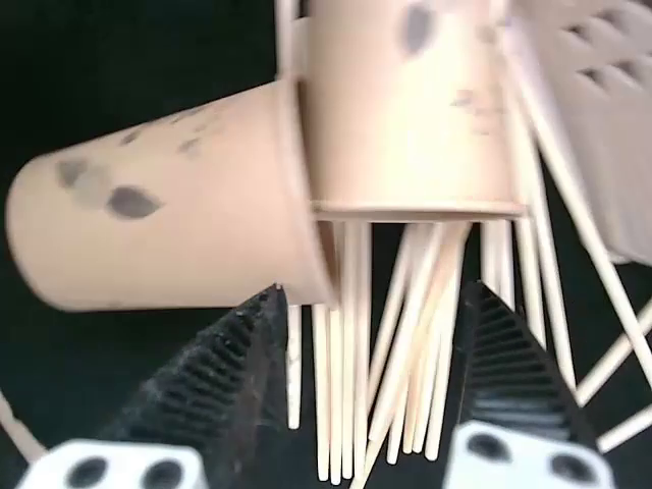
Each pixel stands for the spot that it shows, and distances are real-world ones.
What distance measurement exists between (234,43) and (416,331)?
0.455ft

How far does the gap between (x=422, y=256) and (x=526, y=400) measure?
109 mm

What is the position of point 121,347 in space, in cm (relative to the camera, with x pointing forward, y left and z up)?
(19.4, 8.3, -4.6)

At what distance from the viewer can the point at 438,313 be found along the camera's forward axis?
20.1cm

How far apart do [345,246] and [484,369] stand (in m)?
0.10

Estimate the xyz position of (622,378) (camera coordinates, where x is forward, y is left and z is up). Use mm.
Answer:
(218, -142, -66)

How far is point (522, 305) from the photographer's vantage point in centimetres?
20.5

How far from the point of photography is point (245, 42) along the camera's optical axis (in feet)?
0.58

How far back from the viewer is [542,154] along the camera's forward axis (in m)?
0.20

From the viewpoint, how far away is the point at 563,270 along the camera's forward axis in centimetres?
20.5

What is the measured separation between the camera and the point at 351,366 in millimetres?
200

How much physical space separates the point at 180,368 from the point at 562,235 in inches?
6.80

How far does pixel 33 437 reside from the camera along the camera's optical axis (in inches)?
7.82

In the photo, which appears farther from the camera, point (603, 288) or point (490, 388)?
point (603, 288)

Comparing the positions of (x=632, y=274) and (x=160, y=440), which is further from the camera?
(x=632, y=274)

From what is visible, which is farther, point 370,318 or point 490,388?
point 370,318

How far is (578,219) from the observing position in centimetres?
19.8
